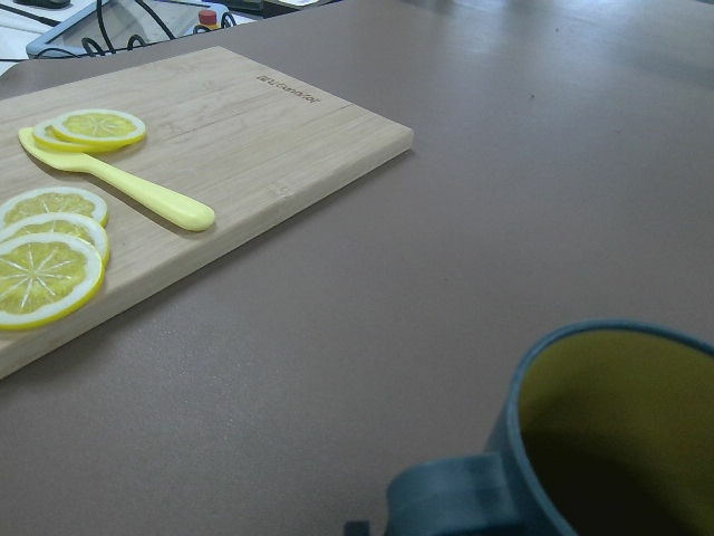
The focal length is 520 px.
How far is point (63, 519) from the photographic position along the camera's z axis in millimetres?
184

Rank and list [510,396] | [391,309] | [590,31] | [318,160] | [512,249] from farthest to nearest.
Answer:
[590,31] → [318,160] → [512,249] → [391,309] → [510,396]

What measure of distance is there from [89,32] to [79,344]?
0.699 m

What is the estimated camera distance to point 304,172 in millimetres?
350

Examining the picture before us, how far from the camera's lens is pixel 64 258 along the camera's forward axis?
24.9 centimetres

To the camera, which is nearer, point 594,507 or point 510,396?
point 510,396

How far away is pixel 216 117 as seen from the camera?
39.6cm

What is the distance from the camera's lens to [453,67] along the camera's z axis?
58.2cm

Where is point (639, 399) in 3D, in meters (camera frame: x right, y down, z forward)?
(0.087, 0.040, 0.161)

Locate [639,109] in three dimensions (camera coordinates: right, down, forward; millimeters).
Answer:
(296, -169, 543)

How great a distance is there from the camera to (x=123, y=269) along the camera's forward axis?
0.260 meters

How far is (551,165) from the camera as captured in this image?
0.428m

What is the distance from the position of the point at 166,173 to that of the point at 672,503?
0.309 m

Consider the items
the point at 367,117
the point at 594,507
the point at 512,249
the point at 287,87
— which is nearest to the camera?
the point at 594,507

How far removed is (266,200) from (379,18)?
49.2cm

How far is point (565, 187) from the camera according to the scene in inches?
15.86

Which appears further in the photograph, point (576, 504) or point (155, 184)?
point (155, 184)

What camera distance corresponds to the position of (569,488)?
18.8cm

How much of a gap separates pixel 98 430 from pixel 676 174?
18.21 inches

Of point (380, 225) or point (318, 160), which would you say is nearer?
point (380, 225)

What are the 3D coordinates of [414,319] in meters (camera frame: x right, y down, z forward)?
(0.030, 0.026, 0.277)

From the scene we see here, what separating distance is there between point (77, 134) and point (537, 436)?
0.319m

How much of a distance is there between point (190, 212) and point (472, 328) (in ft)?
0.547
